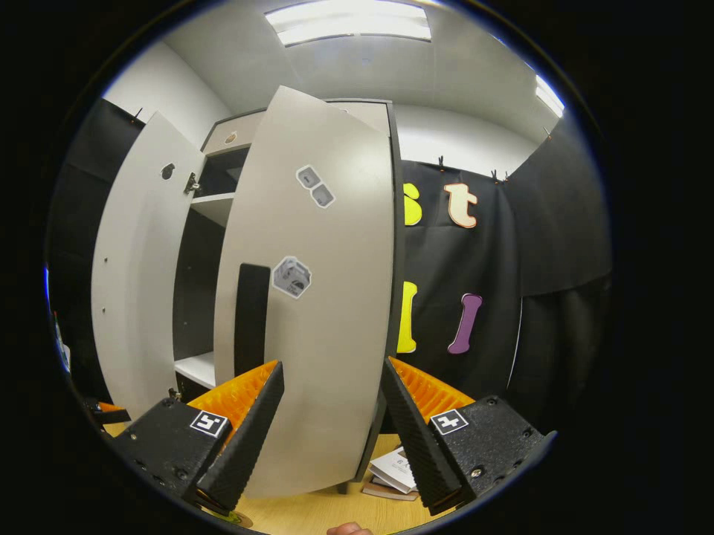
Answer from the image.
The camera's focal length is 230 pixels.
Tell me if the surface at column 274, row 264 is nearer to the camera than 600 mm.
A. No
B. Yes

B

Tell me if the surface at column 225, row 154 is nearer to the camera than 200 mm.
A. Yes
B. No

B

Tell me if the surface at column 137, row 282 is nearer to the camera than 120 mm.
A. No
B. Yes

A

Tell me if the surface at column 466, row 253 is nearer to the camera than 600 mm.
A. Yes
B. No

B

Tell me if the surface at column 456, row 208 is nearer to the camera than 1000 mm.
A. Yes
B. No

A

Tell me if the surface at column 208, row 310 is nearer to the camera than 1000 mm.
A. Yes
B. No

A

